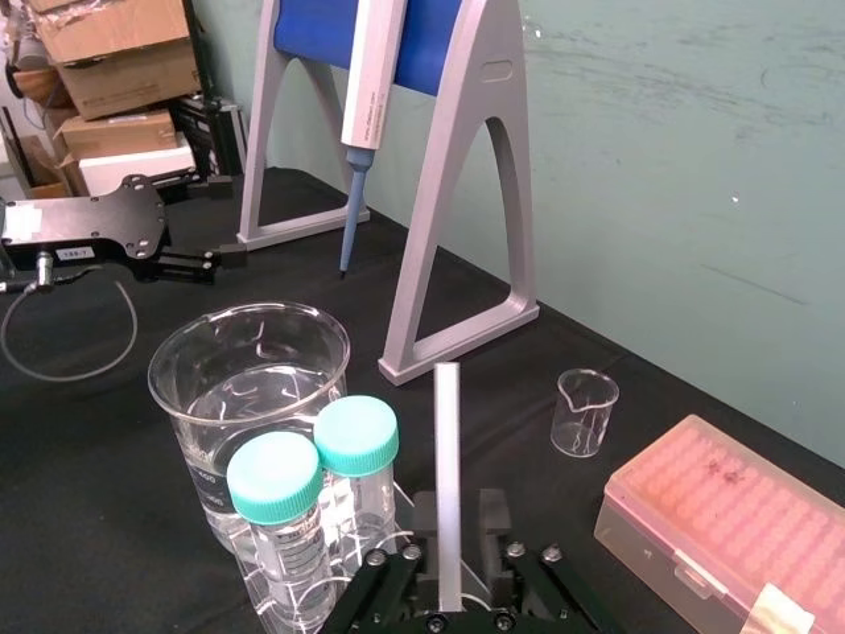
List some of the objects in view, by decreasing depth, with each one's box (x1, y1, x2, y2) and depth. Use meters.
brown cardboard box: [18, 136, 71, 199]; 2.049 m
brown cardboard box: [59, 110, 177, 160]; 1.507 m
brown cardboard box: [59, 40, 199, 120]; 1.499 m
white box: [79, 133, 195, 195]; 1.465 m
brown cardboard box: [34, 0, 189, 63]; 1.371 m
small glass beaker: [551, 369, 619, 458]; 0.353 m
white pipette: [339, 0, 407, 277]; 0.340 m
gray pipette stand: [239, 0, 539, 384]; 0.323 m
small glass beaker: [148, 302, 350, 551]; 0.289 m
pink pipette tip box: [595, 416, 845, 634]; 0.261 m
clear vial with teal cap: [314, 395, 399, 575]; 0.205 m
clear vial with teal cap: [227, 432, 337, 633]; 0.187 m

